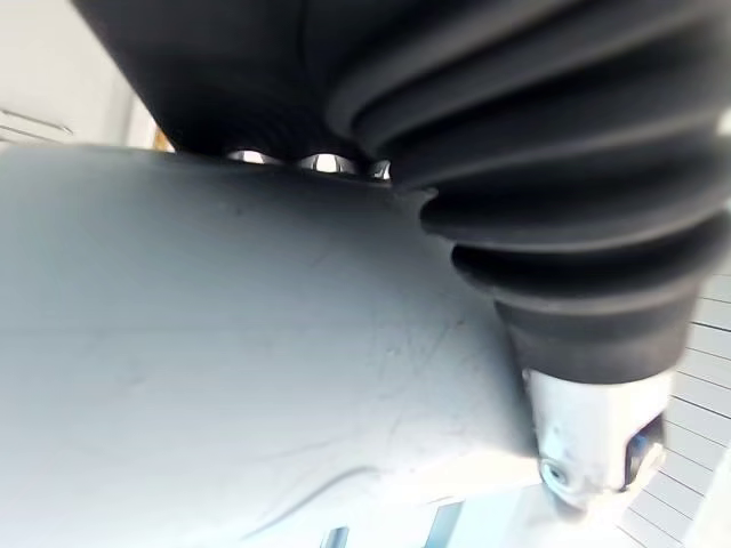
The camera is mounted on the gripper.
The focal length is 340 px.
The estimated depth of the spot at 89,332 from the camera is 6 centimeters.
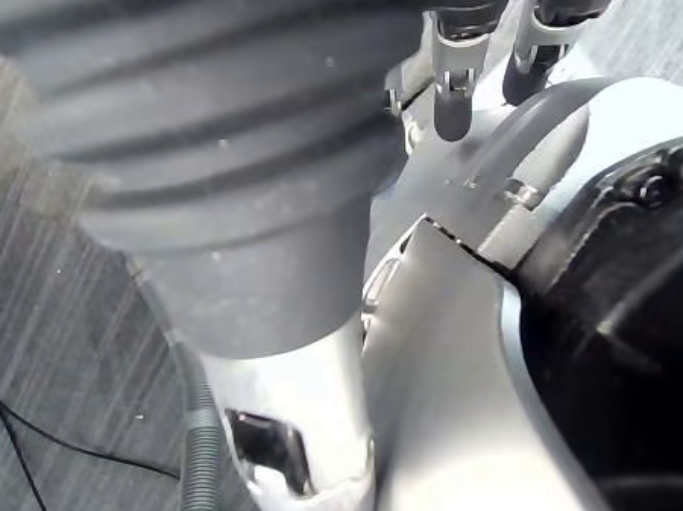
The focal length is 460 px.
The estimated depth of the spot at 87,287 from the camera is 67 centimeters.
